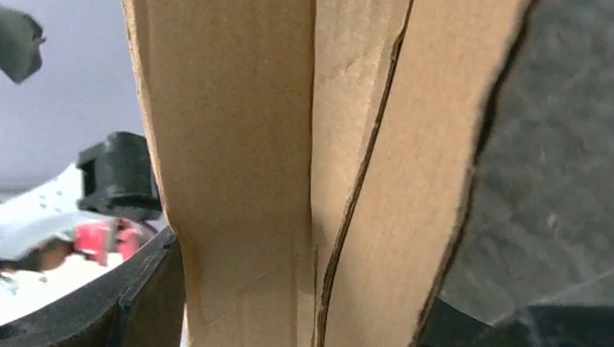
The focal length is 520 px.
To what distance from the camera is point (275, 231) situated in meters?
0.136

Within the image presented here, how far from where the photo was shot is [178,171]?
0.405ft

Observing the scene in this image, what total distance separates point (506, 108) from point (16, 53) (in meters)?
0.286

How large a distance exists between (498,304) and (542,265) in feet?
0.109

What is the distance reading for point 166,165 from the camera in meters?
0.122

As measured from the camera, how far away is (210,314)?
0.462 feet

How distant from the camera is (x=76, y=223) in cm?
56.2

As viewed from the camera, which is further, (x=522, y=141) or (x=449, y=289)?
(x=449, y=289)

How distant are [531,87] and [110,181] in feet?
1.375

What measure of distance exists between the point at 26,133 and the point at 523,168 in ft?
2.533

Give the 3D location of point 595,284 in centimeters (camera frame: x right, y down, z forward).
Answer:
(11.5, 4.4, 20.9)

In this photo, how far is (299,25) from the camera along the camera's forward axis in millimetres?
111

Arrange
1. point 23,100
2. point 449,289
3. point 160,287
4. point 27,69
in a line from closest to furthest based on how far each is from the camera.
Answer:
point 160,287 < point 449,289 < point 27,69 < point 23,100

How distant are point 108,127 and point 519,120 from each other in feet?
2.434

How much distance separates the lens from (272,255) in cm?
13.9

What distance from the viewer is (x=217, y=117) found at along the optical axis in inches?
4.67

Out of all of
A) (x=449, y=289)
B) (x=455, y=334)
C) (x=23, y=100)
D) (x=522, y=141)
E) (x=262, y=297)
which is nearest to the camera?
(x=455, y=334)

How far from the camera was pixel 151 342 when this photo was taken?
0.329 ft

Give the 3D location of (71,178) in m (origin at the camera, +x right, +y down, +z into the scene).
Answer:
(-0.254, 0.005, 0.543)

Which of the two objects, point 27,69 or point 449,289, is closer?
point 449,289

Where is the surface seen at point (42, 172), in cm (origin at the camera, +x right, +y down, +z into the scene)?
(-44.7, -0.2, 84.5)

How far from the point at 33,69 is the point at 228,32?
270mm

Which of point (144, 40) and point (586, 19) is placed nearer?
point (144, 40)
